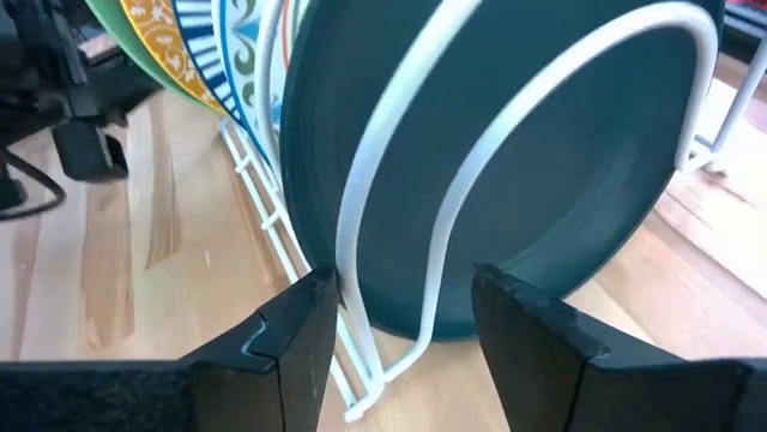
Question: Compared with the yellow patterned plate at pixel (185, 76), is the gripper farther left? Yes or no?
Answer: no

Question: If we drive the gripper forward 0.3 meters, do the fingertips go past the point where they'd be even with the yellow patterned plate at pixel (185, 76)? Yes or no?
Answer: yes

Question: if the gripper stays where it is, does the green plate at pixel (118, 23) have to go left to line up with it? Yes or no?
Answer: no

